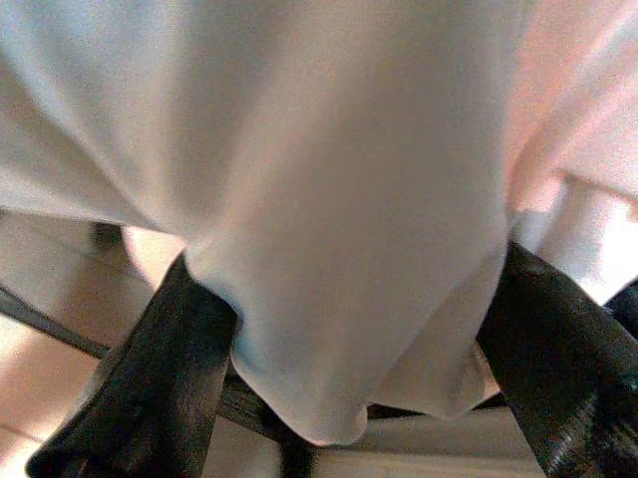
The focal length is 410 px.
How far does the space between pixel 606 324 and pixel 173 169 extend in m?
0.072

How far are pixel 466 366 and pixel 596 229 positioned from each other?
0.125 feet

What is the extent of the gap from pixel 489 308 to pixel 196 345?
0.054 meters

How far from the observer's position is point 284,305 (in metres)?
0.068

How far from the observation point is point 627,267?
8.8 cm

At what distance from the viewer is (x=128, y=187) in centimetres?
7.0

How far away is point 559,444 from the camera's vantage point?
64 mm

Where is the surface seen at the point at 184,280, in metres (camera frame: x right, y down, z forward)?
(-0.022, 0.008, 0.066)

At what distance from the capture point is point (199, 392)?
0.064m

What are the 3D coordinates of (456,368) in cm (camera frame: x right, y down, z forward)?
(2.8, 2.8, 8.2)

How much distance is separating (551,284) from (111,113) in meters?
0.079

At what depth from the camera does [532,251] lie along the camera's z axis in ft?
0.262

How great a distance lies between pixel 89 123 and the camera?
6.6 cm

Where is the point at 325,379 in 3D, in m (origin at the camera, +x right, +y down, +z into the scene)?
(0.001, 0.028, 0.076)

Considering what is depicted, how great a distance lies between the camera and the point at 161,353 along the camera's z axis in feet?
0.200

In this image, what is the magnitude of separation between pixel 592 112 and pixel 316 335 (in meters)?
0.060

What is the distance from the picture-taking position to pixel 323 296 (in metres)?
0.067
